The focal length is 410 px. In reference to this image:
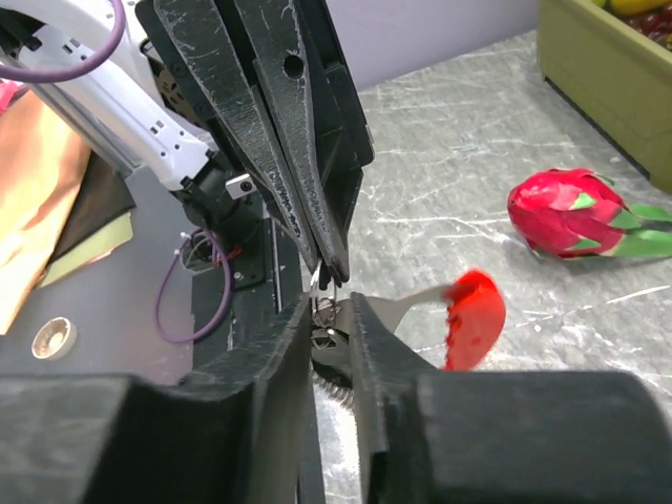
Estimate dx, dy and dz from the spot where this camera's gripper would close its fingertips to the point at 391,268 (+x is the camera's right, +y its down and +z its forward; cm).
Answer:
(6.6, 0.5, 38.1)

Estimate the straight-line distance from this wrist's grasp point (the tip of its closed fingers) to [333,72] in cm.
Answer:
10.5

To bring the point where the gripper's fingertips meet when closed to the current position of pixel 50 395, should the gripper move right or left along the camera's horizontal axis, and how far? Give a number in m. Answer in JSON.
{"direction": "left", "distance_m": 0.018}

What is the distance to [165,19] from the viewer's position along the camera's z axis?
151 millimetres

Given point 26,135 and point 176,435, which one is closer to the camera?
point 176,435

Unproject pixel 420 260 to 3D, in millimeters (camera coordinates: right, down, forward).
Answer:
(97, 14, 524)

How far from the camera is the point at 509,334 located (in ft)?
1.449

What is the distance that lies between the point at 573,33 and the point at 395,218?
1.025ft

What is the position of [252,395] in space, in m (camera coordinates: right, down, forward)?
(-0.015, 0.024, 0.067)

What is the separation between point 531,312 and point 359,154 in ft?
1.091

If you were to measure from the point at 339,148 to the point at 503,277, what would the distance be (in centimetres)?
34.8

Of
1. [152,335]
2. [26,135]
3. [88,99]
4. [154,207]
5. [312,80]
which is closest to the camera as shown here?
[312,80]

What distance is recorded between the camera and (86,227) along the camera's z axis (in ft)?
2.450

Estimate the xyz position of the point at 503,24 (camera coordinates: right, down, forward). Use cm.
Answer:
(28.7, -40.5, 73.6)

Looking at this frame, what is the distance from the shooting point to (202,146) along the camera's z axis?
19.73 inches

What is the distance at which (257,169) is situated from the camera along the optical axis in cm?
15.6

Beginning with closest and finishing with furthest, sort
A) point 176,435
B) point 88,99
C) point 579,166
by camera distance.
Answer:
point 176,435 < point 88,99 < point 579,166

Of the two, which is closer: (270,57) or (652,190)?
(270,57)

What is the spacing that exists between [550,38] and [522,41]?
6.47 inches

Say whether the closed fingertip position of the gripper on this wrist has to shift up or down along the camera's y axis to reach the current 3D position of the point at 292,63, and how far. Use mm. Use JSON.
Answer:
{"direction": "up", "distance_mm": 89}

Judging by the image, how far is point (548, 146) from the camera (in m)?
0.565

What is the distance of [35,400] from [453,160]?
61.3 centimetres

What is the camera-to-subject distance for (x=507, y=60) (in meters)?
0.688

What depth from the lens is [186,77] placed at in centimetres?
16.7

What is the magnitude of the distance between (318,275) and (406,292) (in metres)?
0.370

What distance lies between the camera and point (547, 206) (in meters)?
0.414

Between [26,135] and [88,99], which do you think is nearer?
[88,99]
